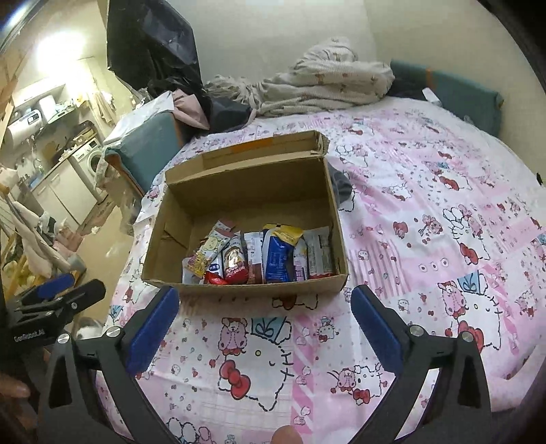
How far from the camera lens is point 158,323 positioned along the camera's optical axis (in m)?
0.084

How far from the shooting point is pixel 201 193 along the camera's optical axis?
373 millimetres

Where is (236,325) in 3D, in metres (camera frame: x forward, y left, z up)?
(0.288, 0.041, -0.146)

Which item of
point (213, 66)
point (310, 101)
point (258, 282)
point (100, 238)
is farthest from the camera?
point (100, 238)

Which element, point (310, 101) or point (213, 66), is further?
point (213, 66)

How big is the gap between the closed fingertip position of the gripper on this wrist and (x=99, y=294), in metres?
0.142

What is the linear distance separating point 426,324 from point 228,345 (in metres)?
0.279

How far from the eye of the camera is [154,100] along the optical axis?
882 mm

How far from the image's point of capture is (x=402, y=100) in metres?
0.801

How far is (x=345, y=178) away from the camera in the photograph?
39.8 cm

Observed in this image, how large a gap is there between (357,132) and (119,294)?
81.1cm

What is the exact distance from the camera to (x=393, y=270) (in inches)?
10.41

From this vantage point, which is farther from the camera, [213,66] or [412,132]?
[213,66]

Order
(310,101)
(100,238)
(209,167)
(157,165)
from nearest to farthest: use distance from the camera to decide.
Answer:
(209,167)
(157,165)
(310,101)
(100,238)

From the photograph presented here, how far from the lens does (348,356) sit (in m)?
0.210

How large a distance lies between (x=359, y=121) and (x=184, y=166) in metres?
0.636

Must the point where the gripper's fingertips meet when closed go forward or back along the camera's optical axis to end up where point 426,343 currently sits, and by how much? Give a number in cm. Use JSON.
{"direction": "back", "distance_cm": 7.6}

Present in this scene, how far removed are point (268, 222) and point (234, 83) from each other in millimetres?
1047

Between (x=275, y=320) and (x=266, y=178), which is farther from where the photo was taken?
(x=266, y=178)

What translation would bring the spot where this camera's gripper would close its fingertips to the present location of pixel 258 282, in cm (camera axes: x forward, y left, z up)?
(14.9, 0.9, -3.8)

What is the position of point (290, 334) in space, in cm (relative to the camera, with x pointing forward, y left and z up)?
(25.8, -3.5, -14.5)

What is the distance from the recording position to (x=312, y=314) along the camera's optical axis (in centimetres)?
27.3

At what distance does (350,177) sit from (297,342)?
361mm

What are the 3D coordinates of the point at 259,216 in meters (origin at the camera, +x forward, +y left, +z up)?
(0.392, 0.009, 0.020)

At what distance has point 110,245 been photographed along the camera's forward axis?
140.2 centimetres

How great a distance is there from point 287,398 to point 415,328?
21.2 centimetres

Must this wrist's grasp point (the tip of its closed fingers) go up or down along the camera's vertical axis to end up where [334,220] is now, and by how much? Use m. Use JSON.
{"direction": "up", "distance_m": 0.046}
